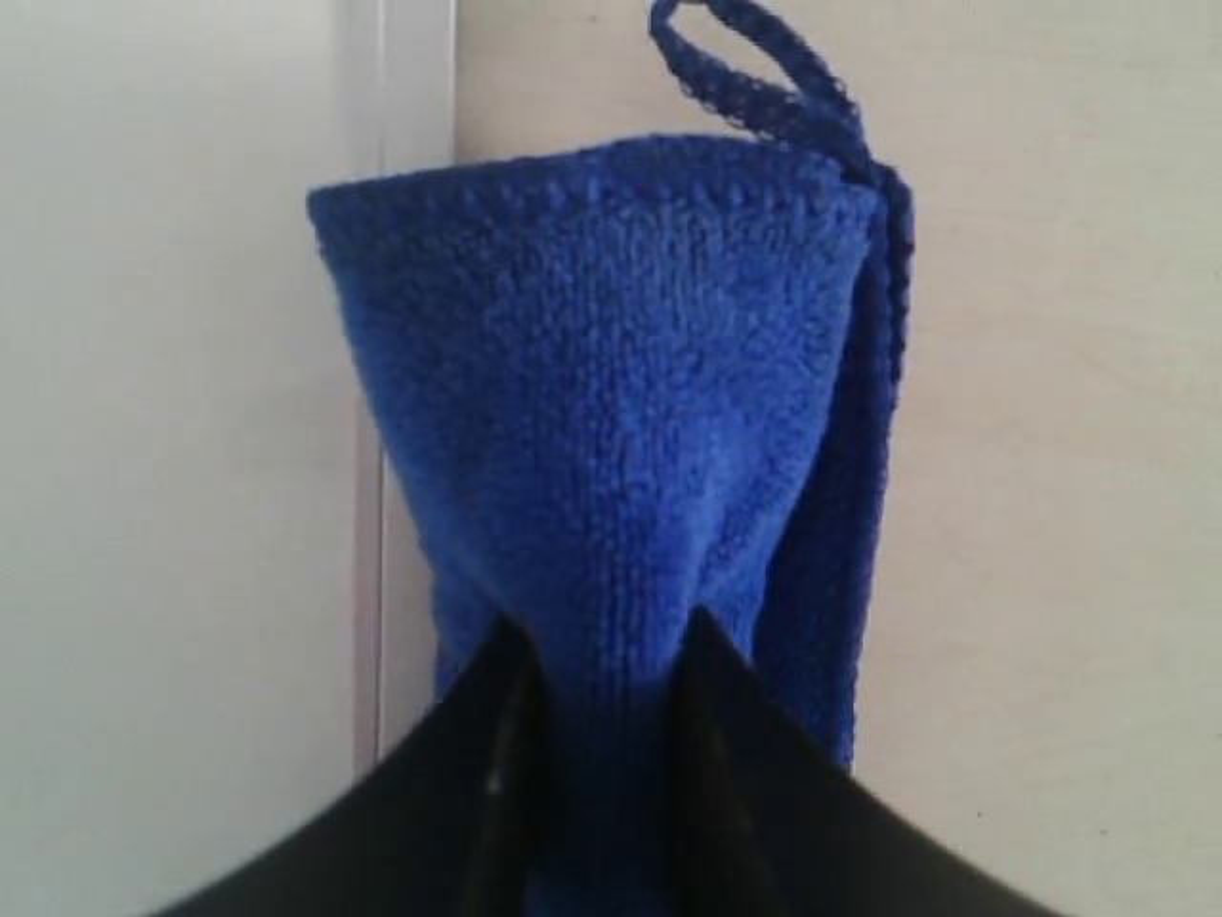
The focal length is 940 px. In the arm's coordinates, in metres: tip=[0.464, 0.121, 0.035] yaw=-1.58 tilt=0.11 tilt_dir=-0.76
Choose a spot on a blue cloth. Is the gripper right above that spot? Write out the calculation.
Blue cloth: at (625, 348)
Going straight down, the gripper lands at: (604, 669)
Offset right in the picture ≈ 0.000 m
Offset up in the picture ≈ 0.045 m
Picture right, in the arm's axes = (cos(yaw), sin(yaw)) = (cos(-1.58), sin(-1.58)) = (-0.009, -1.000)
Picture up, in the arm's axes = (-sin(yaw), cos(yaw)) = (1.000, -0.009)
Move = offset right · picture right + offset up · picture up = 0.000 · (-0.009, -1.000) + 0.045 · (1.000, -0.009) = (0.045, 0.000) m
New position = tip + move = (0.464, 0.121) + (0.045, 0.000) = (0.509, 0.121) m
Distance to move = √(0.045² + 0.000²) = 0.045 m
Lined up (within 0.02 m)? 0.045 ≥ 0.02, so no
